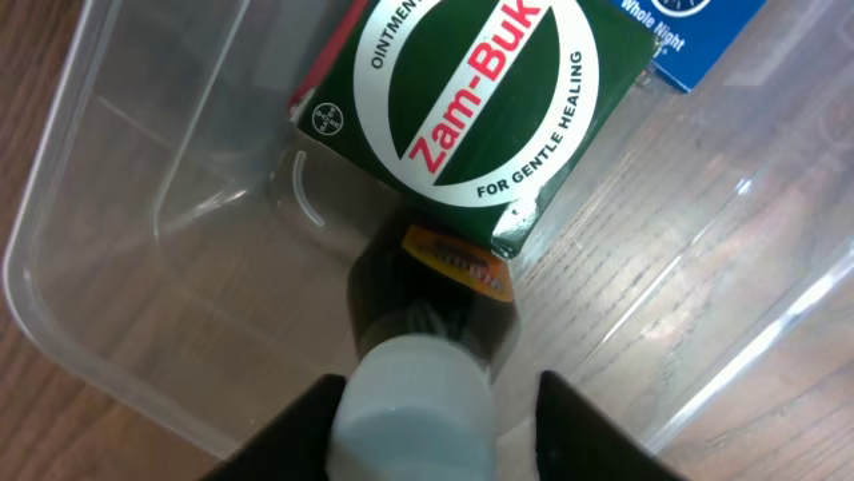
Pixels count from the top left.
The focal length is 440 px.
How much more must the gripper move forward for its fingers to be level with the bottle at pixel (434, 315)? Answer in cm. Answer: Approx. 1.0 cm.
